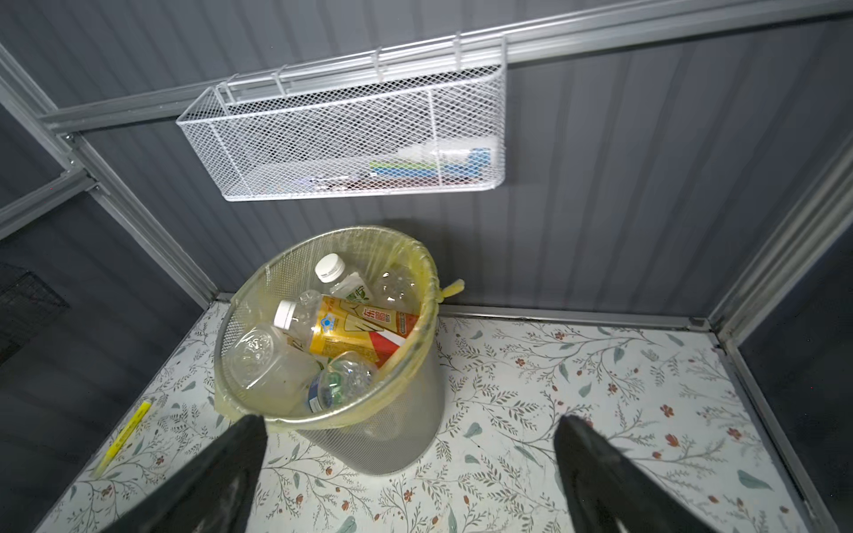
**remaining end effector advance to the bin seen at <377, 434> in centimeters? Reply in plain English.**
In the gripper's forward direction, the gap from the tips to the bin seen at <377, 434> measures 17.1 cm.

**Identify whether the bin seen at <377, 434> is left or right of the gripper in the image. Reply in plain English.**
Relative to the end effector, the bin seen at <377, 434> falls on the left.

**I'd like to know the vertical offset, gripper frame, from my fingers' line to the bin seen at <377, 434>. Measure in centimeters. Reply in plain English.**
The up/down move of the end effector in its own frame that lines it up with the bin seen at <377, 434> is 24.4 cm down.

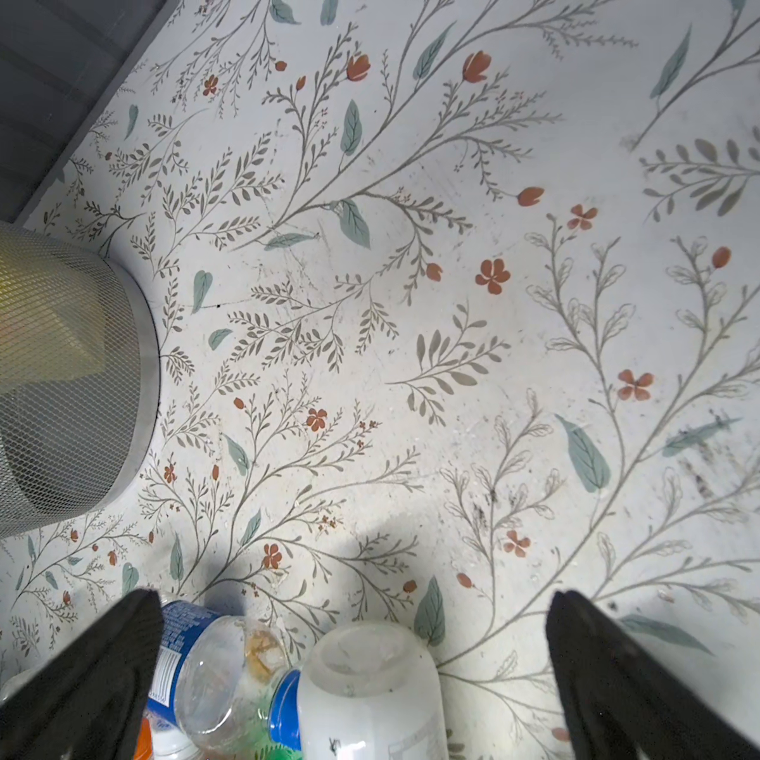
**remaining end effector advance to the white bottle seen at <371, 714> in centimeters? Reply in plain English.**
In the gripper's forward direction, the gap from the tips to the white bottle seen at <371, 714> measures 3.7 cm.

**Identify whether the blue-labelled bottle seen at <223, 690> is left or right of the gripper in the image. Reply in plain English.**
Relative to the end effector, the blue-labelled bottle seen at <223, 690> falls on the left.

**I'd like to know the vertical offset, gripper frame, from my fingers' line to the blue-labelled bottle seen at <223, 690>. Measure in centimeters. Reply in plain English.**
The up/down move of the end effector in its own frame that lines it up with the blue-labelled bottle seen at <223, 690> is 16.3 cm down.

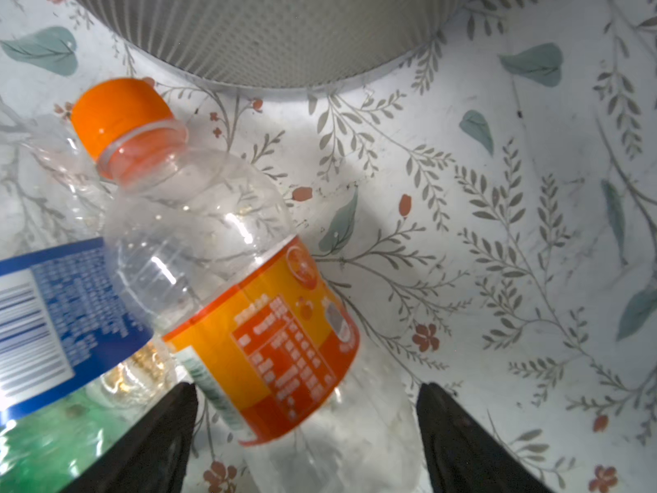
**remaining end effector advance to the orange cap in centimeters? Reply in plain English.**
In the gripper's forward direction, the gap from the tips to the orange cap measures 4.0 cm.

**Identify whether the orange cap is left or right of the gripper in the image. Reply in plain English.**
Relative to the end effector, the orange cap falls on the left.

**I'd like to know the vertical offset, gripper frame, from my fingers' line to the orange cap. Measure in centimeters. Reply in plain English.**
The up/down move of the end effector in its own frame that lines it up with the orange cap is 8.5 cm up.

